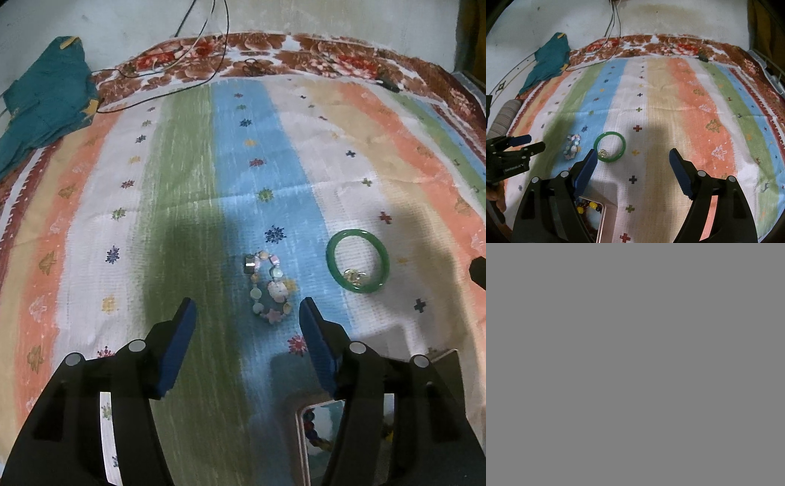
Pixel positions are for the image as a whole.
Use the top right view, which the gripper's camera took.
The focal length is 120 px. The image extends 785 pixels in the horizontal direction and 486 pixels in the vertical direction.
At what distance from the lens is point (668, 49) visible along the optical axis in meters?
0.579

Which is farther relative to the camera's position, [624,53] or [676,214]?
[624,53]

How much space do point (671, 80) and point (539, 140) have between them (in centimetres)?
48.5

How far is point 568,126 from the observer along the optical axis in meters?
0.296

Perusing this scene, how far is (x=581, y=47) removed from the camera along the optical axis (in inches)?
30.16

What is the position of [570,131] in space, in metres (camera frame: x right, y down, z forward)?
(-0.179, 0.026, 0.282)

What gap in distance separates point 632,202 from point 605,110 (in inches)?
9.44

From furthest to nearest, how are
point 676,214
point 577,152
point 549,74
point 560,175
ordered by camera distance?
1. point 549,74
2. point 577,152
3. point 676,214
4. point 560,175

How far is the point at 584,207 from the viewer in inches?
5.87

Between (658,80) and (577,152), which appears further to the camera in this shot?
(658,80)

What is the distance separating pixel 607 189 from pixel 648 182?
7.6cm

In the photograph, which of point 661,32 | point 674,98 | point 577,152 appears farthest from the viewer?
point 661,32

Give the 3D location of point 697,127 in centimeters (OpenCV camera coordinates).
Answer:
(14.7, 1.3, 24.2)

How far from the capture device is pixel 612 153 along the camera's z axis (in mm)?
229

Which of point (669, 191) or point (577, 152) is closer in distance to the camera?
point (669, 191)

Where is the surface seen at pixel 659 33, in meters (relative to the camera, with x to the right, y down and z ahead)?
(0.180, -0.658, 0.657)

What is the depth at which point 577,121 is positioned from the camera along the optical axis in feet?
0.990

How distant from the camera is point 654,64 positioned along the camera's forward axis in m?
0.477

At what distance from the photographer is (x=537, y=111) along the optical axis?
14.20 inches

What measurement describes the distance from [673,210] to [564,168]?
24.0 cm

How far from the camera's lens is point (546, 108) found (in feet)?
1.189

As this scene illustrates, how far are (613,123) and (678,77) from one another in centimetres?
29.0

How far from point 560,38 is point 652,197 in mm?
1214
